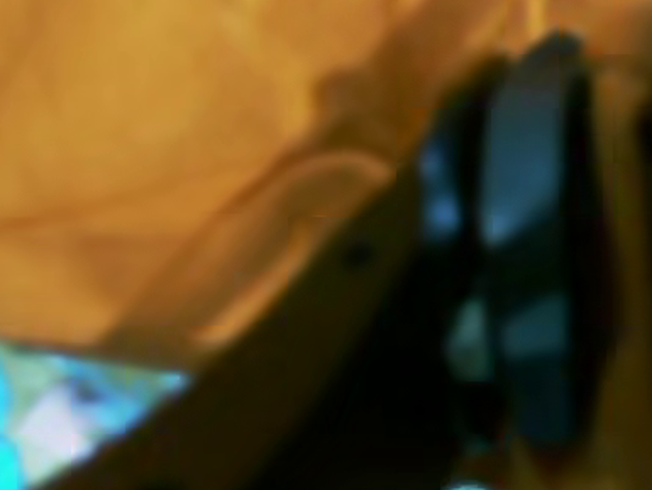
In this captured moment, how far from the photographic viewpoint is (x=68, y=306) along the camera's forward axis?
137mm

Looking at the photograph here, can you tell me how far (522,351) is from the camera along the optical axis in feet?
0.294

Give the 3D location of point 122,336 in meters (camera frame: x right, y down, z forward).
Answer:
(-0.025, 0.012, 0.137)

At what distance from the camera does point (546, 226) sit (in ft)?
0.275

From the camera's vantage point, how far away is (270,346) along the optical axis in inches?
3.16

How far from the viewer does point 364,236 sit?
9.2 cm

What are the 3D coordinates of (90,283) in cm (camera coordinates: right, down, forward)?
(-2.9, 0.5, 13.6)

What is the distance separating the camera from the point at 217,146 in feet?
0.428

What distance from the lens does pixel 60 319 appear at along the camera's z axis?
138 mm

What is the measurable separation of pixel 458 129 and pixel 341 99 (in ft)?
0.108

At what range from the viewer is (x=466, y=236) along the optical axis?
0.305 feet

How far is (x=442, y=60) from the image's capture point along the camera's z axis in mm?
125

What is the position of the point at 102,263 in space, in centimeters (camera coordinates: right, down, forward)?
(-2.7, 0.2, 13.6)
